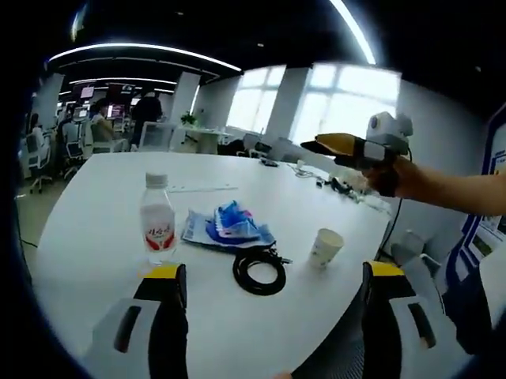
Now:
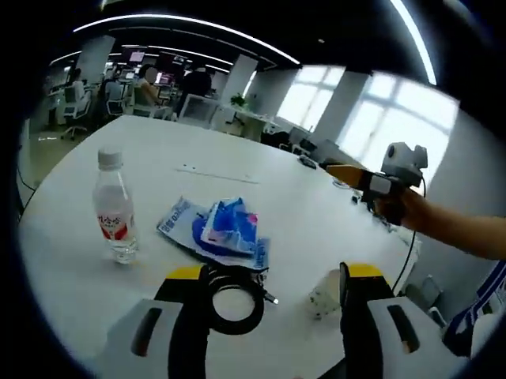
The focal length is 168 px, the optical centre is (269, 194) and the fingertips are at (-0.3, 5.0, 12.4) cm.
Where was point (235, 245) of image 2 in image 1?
[247, 233]
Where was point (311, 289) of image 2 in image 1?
[312, 246]
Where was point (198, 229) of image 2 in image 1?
[212, 230]
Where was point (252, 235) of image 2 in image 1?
[253, 225]
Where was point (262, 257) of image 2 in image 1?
[267, 236]
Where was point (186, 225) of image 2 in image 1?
[201, 230]
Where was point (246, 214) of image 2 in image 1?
[241, 212]
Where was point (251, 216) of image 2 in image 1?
[246, 212]
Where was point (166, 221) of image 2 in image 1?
[186, 231]
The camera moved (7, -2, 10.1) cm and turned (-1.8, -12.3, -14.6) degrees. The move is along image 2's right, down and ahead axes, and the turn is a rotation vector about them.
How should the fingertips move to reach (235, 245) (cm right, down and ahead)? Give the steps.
Same point in image 1: (247, 233)
Lens distortion: small
With the camera's turn undone = (247, 233) rotated by (1.8, 12.3, 14.6) degrees = (275, 225)
Disparity in x = 275 − 235 = 40 px
Pixels from centre = 275 − 269 = 6 px
Depth = (focal length × move right − pixels from centre × move ahead) / disparity = (168 × 7 − 6 × 10.1) / 40 = (1176 − 60.6) / 40 = 1115.4 / 40 = 27.9 cm
Right of the camera ≈ -5.8 cm
Down from the camera ≈ 9.0 cm
From the fingertips = (right, down, depth) − fingertips = (-5.8, 9.0, 27.9) − (-0.3, 5.0, 12.4) = (-5.5, 4.0, 15.5) cm
Between the fingers? no
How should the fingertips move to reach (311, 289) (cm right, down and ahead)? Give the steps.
Same point in image 1: (312, 246)
Lens distortion: too large to triangulate
Depth by eye ≈ 29.8 cm
Right of the camera ≈ 8.8 cm
Down from the camera ≈ 19.6 cm
From the fingertips = (right, down, depth) − fingertips = (8.8, 19.6, 29.8) − (-0.3, 5.0, 12.4) = (9.1, 14.6, 17.4) cm
Between the fingers? no
